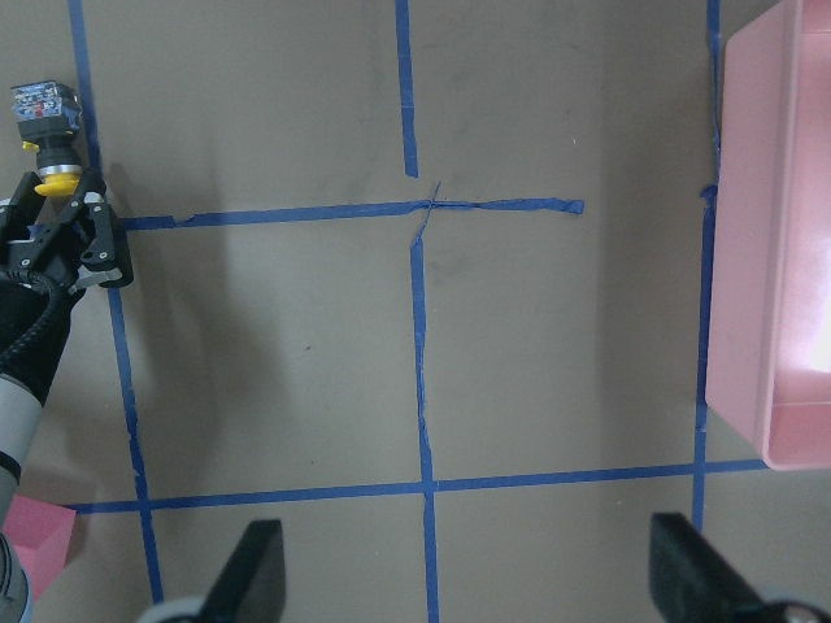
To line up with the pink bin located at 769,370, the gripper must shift right.
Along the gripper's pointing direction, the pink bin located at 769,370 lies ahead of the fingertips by 0.244 meters.
